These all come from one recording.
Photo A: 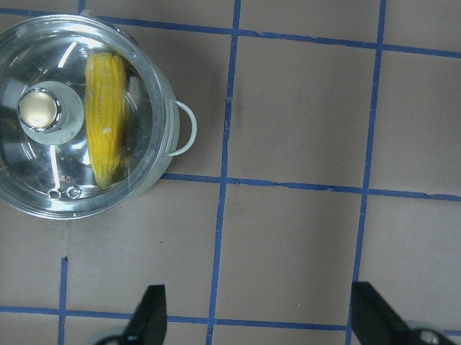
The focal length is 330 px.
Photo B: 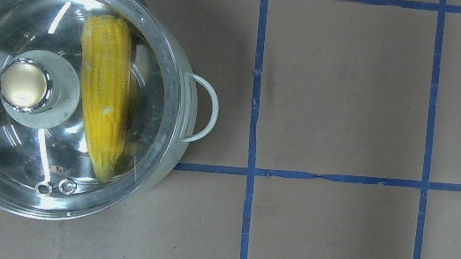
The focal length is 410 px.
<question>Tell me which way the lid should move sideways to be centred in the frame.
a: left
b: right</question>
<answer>b</answer>
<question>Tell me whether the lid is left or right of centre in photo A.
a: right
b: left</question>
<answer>b</answer>
